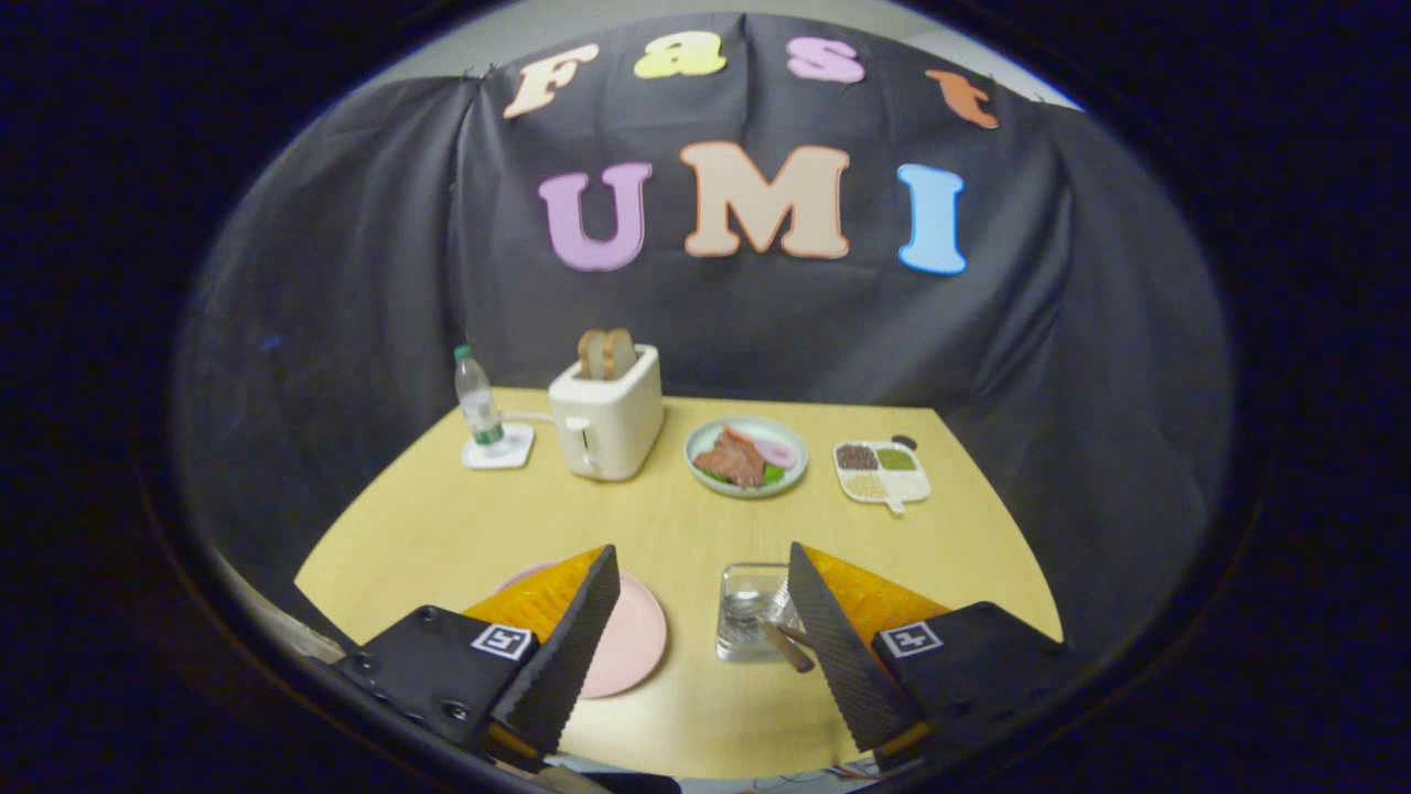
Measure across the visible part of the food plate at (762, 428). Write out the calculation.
True size ≈ 20.4 cm
Opposite edges: (686, 457), (807, 457)
Apparent size = 807 - 686 = 121 px
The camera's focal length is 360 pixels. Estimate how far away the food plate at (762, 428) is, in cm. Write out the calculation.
Depth = focal length * true size / apparent size = 360 * 20.4 / 121 = 60.7 cm
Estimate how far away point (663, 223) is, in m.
0.672
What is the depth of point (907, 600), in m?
0.086
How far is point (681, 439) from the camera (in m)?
0.665
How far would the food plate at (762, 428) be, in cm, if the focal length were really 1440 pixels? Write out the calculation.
Depth = focal length * true size / apparent size = 1440 * 20.4 / 121 = 242.8 cm
